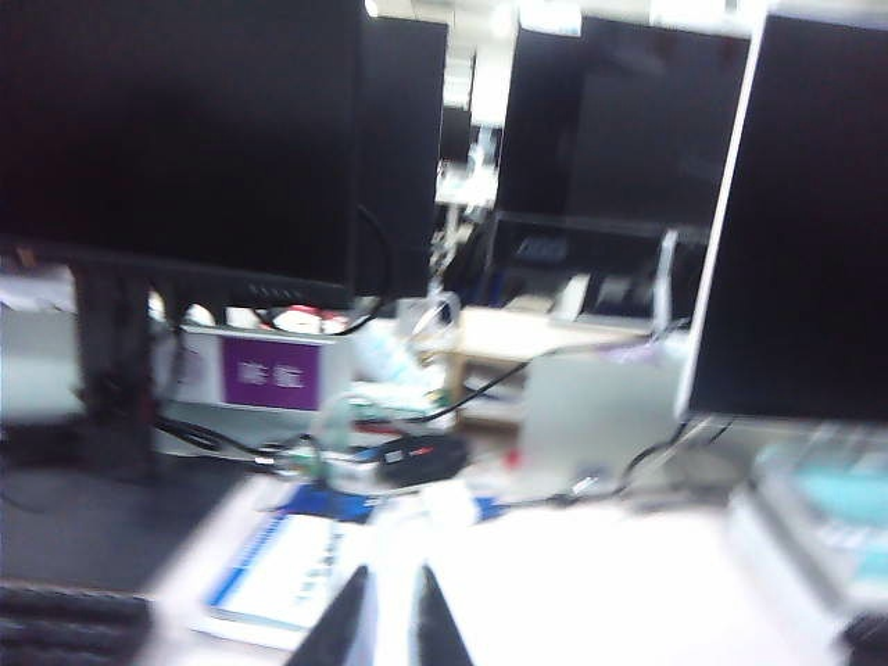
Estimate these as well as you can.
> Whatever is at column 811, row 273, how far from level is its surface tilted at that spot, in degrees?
90°.
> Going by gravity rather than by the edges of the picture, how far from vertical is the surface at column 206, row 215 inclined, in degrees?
5°.
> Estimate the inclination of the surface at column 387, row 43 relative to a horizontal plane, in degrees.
90°.
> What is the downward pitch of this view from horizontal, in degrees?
19°.
